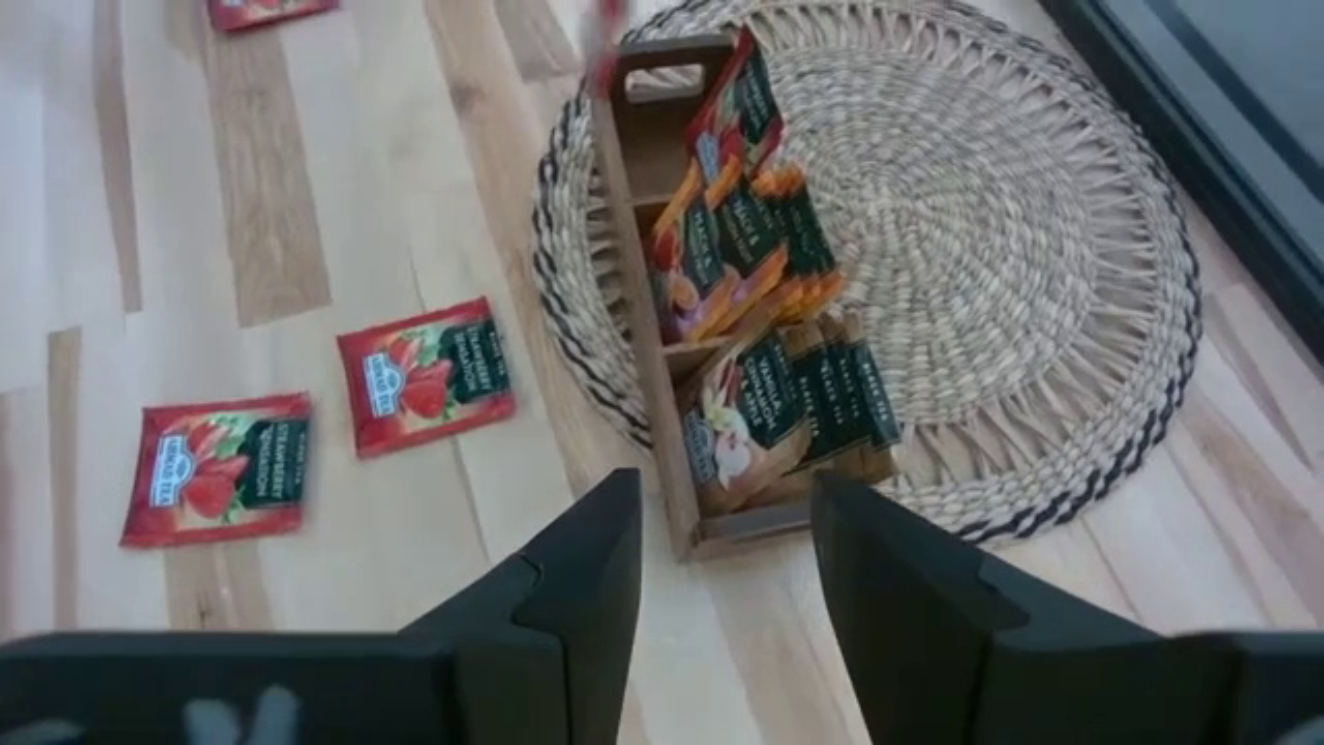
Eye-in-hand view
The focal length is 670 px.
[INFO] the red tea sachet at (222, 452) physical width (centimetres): 7.5
